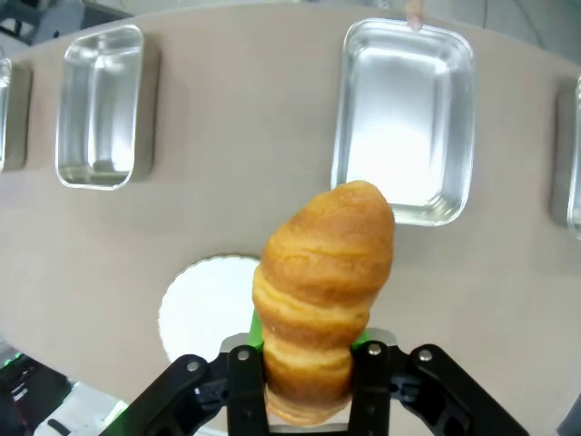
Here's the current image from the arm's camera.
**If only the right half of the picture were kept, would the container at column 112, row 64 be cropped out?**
yes

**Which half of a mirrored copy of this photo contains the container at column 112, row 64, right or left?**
right

